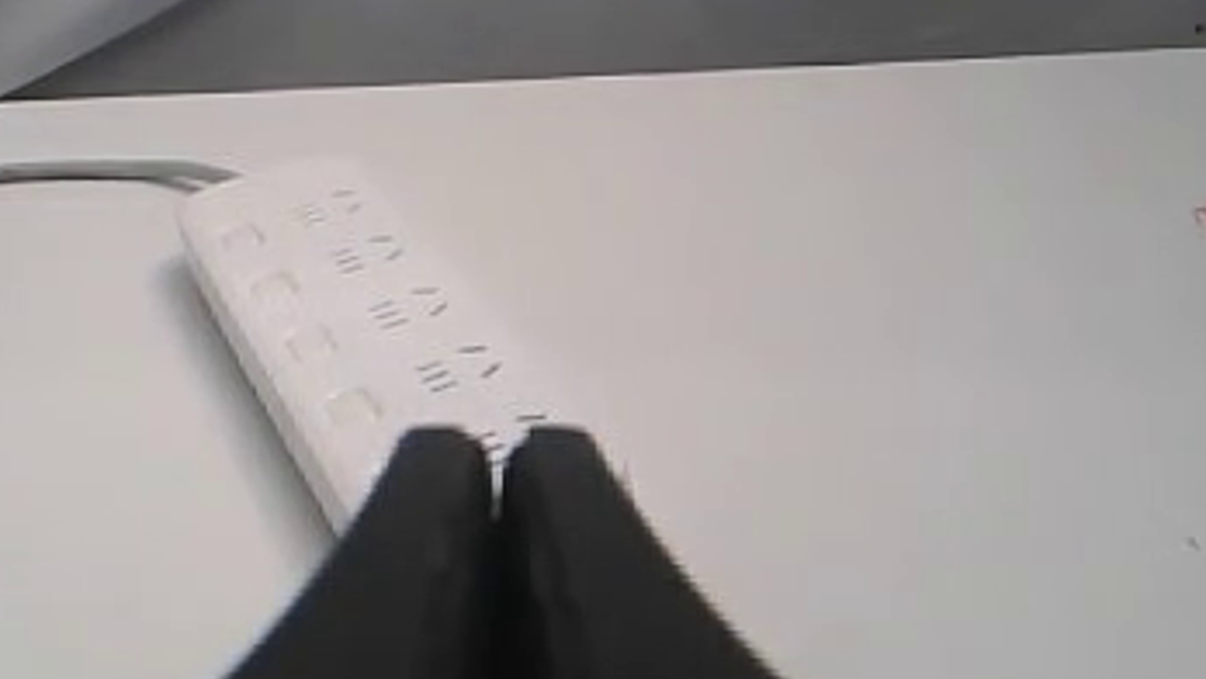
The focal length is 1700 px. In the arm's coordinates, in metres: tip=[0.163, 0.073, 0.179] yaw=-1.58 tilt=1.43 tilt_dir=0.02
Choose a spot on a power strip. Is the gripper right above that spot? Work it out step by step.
Power strip: at (341, 303)
Where the gripper would land: below the image
Error right in the image ~ -0.073 m
Error up in the image ~ 0.356 m
Image right, in the arm's axes = (cos(yaw), sin(yaw)) = (cos(-1.58), sin(-1.58)) = (-0.009, -1.000)
Image up, in the arm's axes = (-sin(yaw), cos(yaw)) = (1.000, -0.009)
Move = error right * image right + error up * image up = -0.073 * (-0.009, -1.000) + 0.356 * (1.000, -0.009) = (0.357, 0.070) m
New position = tip + move = (0.163, 0.073) + (0.357, 0.070) = (0.520, 0.143) m
Distance to move = sqrt(0.357**2 + 0.070**2) = 0.364 m
Lined up (within 0.02 m)? 0.364 >= 0.02, so no
